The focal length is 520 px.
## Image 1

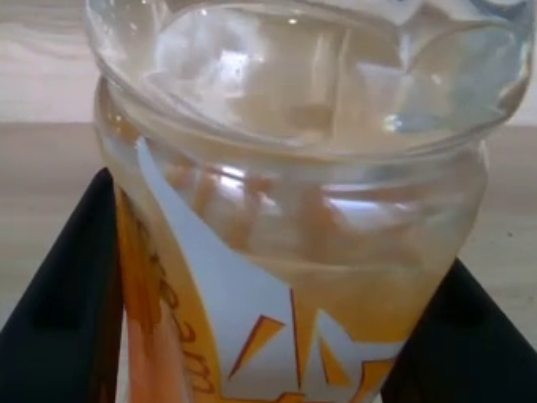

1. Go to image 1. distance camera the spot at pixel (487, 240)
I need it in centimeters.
roughly 36.6 cm
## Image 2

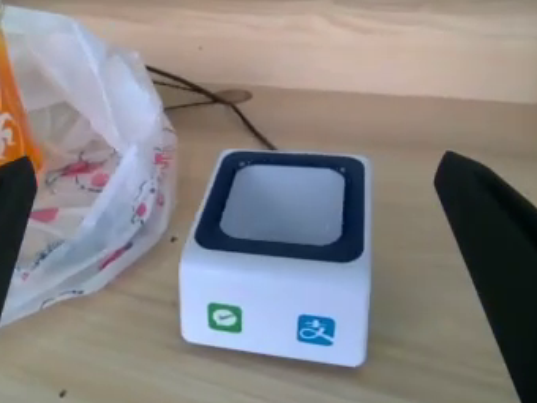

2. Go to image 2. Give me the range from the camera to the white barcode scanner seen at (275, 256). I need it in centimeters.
roughly 27.3 cm
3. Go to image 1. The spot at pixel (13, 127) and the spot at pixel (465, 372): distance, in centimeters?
roughly 52.9 cm
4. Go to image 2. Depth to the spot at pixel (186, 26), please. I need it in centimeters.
roughly 63.0 cm
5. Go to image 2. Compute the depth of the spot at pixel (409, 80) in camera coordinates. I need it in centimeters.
roughly 59.5 cm
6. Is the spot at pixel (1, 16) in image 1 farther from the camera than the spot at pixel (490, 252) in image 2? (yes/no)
yes
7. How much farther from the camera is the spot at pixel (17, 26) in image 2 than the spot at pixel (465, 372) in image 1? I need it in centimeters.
35.8 cm
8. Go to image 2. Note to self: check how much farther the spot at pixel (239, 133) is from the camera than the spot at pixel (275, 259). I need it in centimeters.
roughly 26.6 cm
